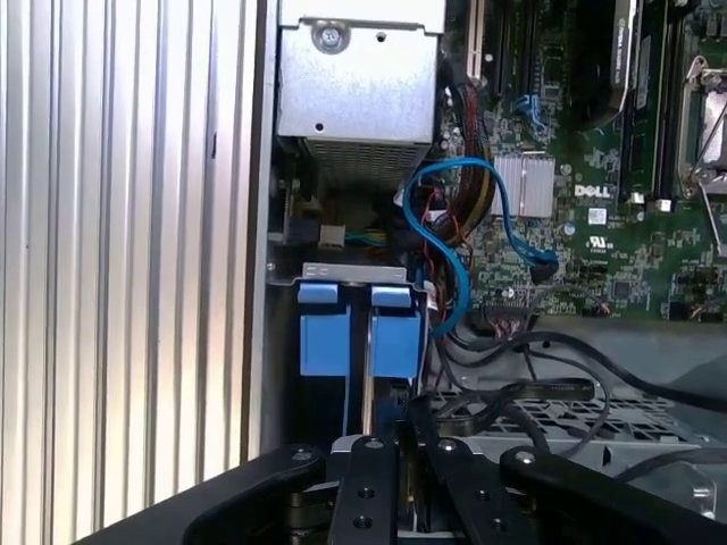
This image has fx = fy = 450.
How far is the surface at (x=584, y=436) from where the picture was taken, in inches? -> Roughly 10.2 in
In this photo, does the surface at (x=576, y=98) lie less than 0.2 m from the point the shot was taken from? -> No
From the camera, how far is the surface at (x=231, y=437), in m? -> Roughly 0.351 m
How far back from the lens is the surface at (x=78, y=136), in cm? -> Roughly 33.7 cm
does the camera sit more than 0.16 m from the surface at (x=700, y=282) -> Yes
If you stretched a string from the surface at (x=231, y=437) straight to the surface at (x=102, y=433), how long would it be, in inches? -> Roughly 4.0 in
